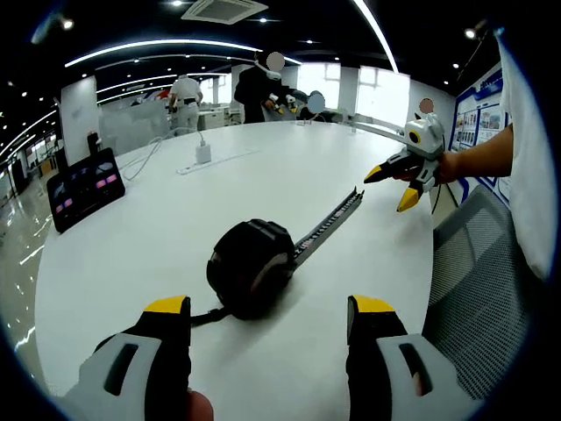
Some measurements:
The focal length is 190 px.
<question>So how far away from us is the case @ 252,266 in this picture? A rough figure will do.</question>
<answer>Around 13cm</answer>
<question>what depth is the spot at pixel 151,208 at
A rough figure will do.</question>
<answer>Around 30cm</answer>
<question>9cm — is the spot at pixel 154,273 closer than that to the camera? (yes/no)</question>
<answer>No</answer>
<question>how far the case @ 252,266 from the spot at pixel 151,208
A rough figure will do.</question>
<answer>Around 29cm</answer>
<question>Tell me if the spot at pixel 393,82 is farther away than the spot at pixel 364,246. (yes/no)</question>
<answer>Yes</answer>
<question>does the camera sit more than 50cm from the spot at pixel 220,230
(yes/no)</question>
<answer>No</answer>
<question>For this photo, is the spot at pixel 163,173 or the spot at pixel 238,207 closer to the camera?</question>
<answer>The spot at pixel 238,207</answer>
